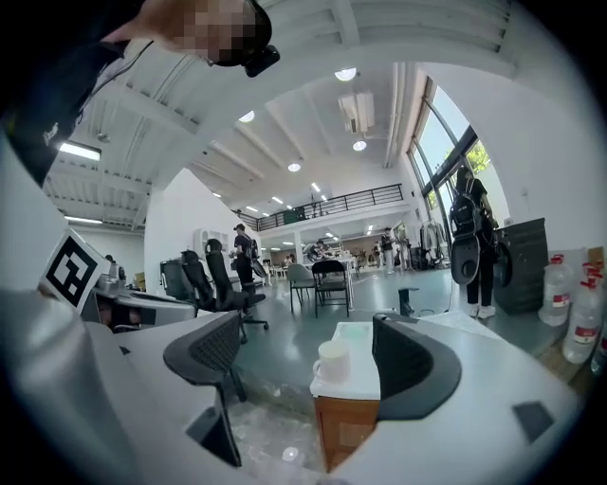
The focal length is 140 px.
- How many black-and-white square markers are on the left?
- There is one black-and-white square marker on the left.
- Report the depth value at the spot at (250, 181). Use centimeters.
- 700 centimeters.
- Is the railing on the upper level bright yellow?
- No, the railing on the upper level is black.
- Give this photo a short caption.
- Fisheye view of a bright, open workspace
